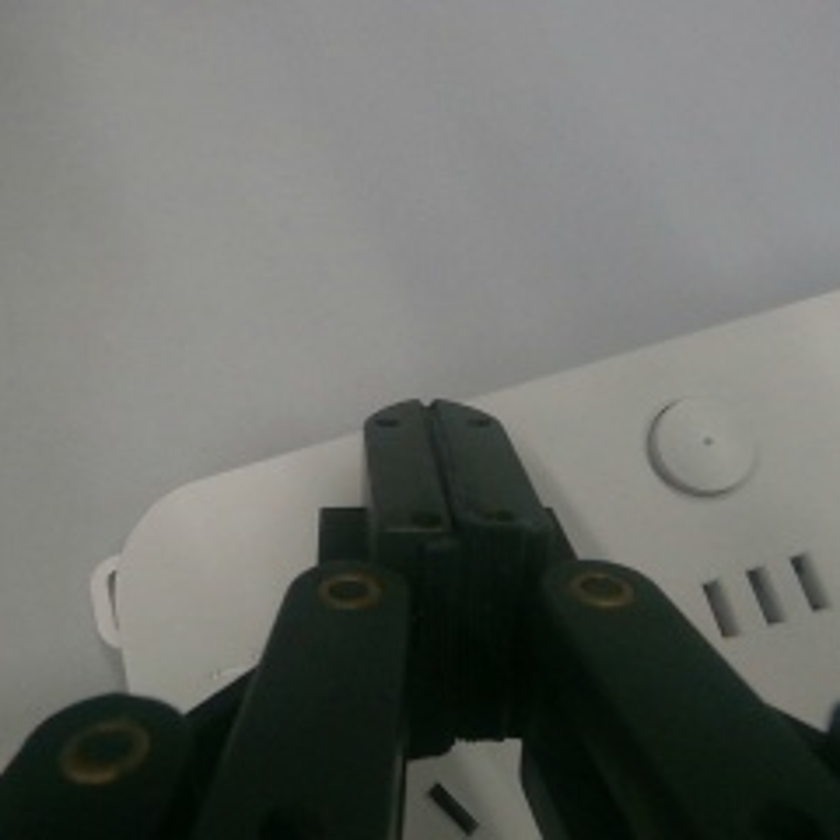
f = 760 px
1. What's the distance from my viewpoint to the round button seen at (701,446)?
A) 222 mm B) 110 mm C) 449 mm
B
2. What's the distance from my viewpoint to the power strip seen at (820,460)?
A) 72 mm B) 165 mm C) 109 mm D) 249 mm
C
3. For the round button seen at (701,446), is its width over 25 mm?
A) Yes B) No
B
